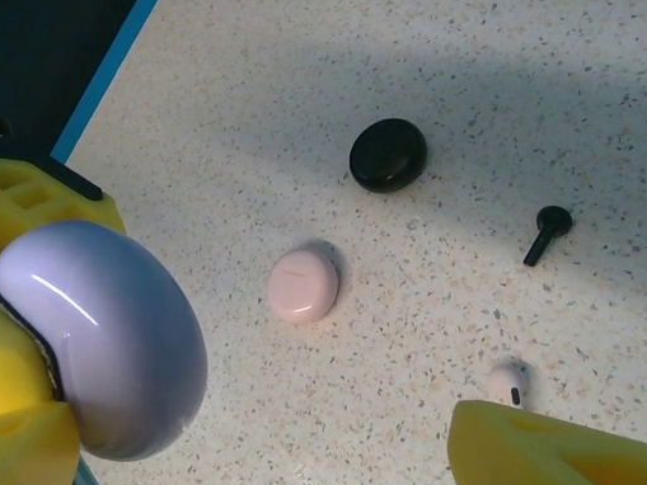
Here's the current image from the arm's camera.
**Question:** Which image direction, left or right, takes a centred tool away from the pale pink earbud @ (509, 381)?
**Answer:** Left

**Question:** Pushed sideways the short way to the frame's border, which border does the black earbud @ (545, 232) hit, left or right?
**Answer:** Right

